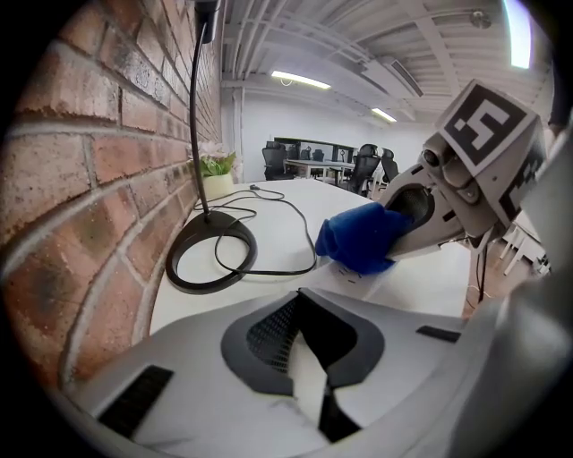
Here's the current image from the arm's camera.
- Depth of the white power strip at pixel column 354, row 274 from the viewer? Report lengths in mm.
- about 133 mm
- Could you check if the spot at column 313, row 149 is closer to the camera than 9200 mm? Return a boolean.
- true
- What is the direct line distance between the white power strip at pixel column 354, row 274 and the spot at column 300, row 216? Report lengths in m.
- about 0.215 m
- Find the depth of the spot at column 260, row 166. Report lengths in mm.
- about 3379 mm
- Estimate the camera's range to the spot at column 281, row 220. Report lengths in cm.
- about 30.3 cm
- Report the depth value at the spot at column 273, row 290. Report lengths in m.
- about 0.148 m
